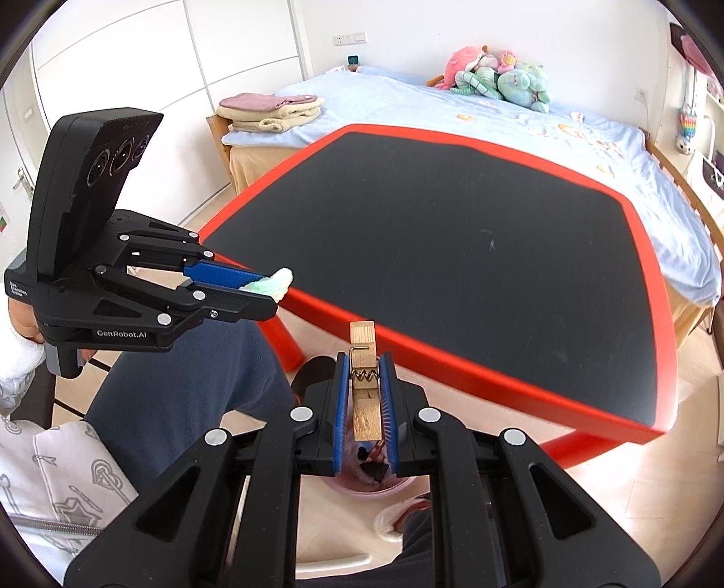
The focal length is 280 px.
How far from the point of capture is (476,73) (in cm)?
100.2

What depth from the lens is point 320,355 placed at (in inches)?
30.18

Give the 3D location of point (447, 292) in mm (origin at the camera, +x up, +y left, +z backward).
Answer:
(0, -88, -276)

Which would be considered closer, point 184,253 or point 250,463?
point 250,463

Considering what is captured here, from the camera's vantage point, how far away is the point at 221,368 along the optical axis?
266 mm

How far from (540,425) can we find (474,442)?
28.34 inches

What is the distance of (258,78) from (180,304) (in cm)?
194.9

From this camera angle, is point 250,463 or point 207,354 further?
point 207,354

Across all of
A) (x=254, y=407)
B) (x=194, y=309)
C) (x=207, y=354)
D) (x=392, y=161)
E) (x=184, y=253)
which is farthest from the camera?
(x=392, y=161)

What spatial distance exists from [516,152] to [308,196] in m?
0.45

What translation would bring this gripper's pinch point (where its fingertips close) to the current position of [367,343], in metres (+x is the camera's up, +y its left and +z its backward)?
(0.012, -0.002, -0.005)

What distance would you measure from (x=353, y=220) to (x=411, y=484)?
0.58m

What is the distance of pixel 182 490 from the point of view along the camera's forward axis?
4.7cm

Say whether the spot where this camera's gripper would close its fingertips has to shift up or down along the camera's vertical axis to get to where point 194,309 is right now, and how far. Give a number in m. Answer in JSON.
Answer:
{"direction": "up", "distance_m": 0.028}

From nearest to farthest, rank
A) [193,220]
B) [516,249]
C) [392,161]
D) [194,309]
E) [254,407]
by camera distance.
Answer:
[194,309] → [516,249] → [254,407] → [392,161] → [193,220]

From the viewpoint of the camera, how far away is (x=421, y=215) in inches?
14.16

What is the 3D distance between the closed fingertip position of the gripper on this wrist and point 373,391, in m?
0.01

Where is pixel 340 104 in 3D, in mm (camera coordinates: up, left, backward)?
(764, 88, -942)

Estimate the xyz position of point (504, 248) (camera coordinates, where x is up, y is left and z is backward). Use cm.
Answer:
(5.5, -17.5, -30.7)

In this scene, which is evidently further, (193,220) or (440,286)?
(193,220)

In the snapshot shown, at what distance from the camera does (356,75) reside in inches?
46.69

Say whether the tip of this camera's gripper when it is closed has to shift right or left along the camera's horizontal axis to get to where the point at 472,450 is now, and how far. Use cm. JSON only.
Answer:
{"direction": "right", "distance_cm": 2.9}

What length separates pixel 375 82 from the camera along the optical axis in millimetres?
1109

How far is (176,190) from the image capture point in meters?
1.23

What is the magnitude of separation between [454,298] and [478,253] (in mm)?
77

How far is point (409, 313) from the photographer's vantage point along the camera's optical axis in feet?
0.87

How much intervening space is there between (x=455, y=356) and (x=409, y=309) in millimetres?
65
